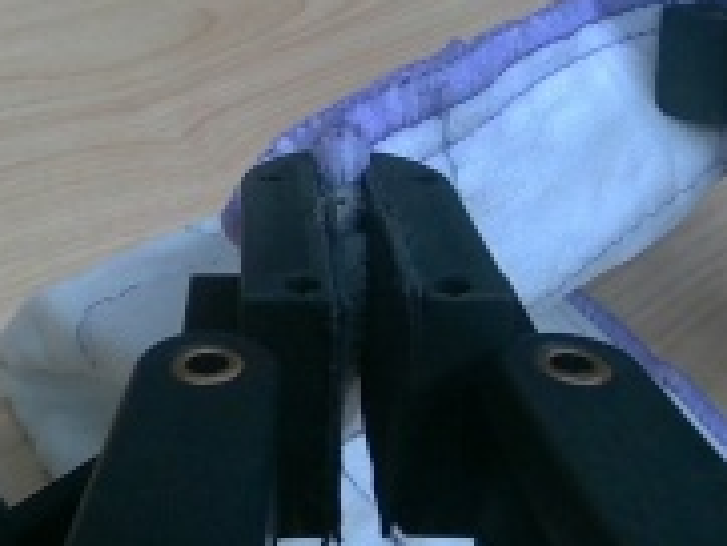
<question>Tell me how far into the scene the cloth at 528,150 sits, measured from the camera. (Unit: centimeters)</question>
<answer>about 13.4 cm</answer>
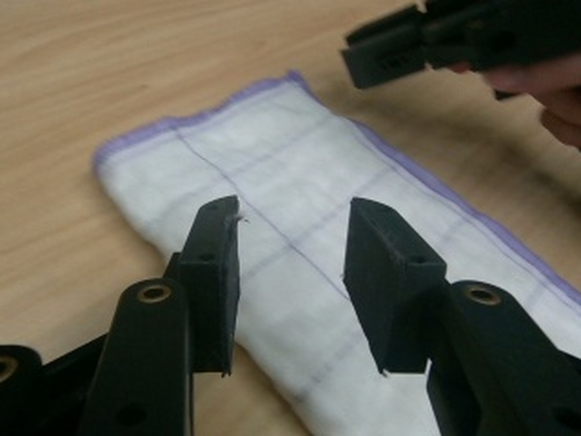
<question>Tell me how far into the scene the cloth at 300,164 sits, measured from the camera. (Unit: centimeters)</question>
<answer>about 21.5 cm</answer>
